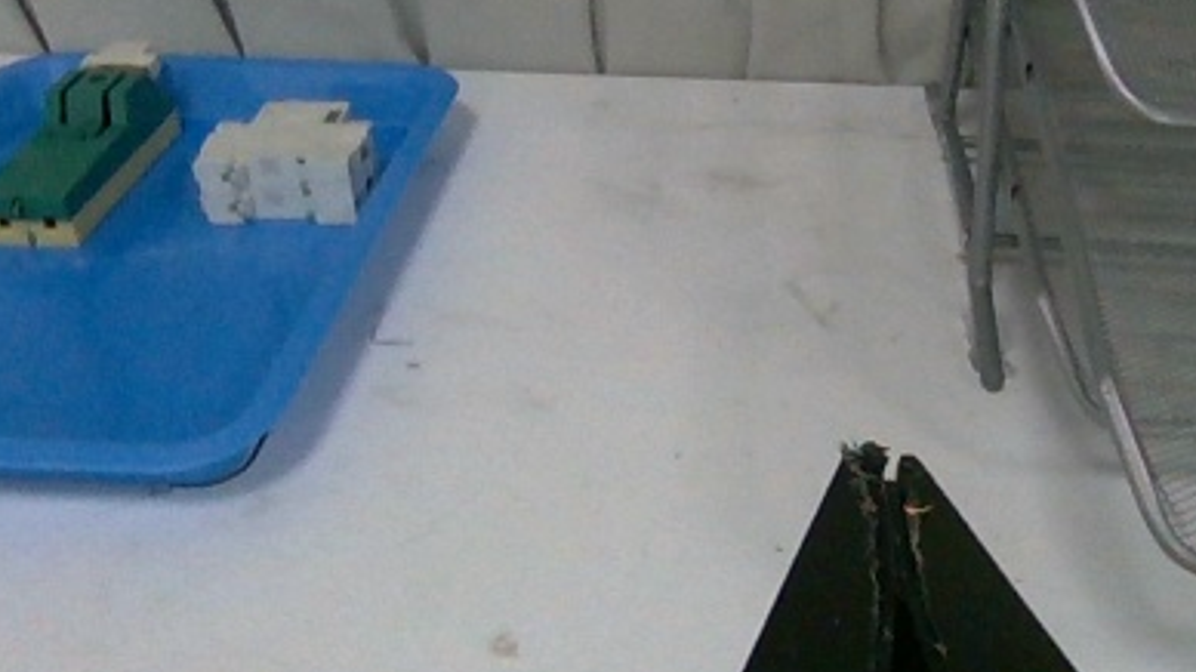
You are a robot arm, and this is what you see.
Q1. Let me know the depth of the white block at (278, 164). Answer in cm. Leave out the unit.
A1. 60.5

Q2. the depth at the green-and-cream block at (75, 143)? Answer in cm. Leave out the unit.
A2. 62.6

Q3. How wide is the white block at (278, 164) where the fingers would close on it? Answer in cm. Leave out the unit.
A3. 8.7

